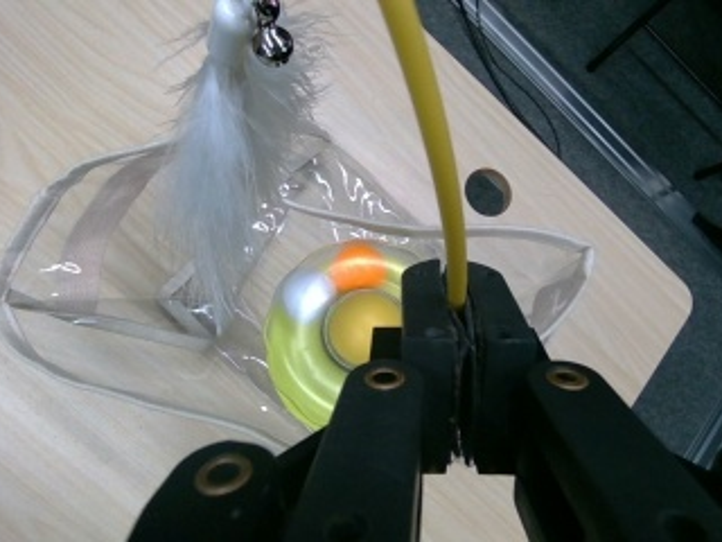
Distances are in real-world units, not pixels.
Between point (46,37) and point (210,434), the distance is 36.0 centimeters.
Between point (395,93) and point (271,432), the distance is 32.9 centimeters.
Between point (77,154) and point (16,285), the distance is 15.5 centimeters.
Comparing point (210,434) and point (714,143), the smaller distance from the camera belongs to point (210,434).
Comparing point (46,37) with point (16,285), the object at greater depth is point (46,37).
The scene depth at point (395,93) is 47.3 centimeters.
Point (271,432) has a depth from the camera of 41.3 centimeters.
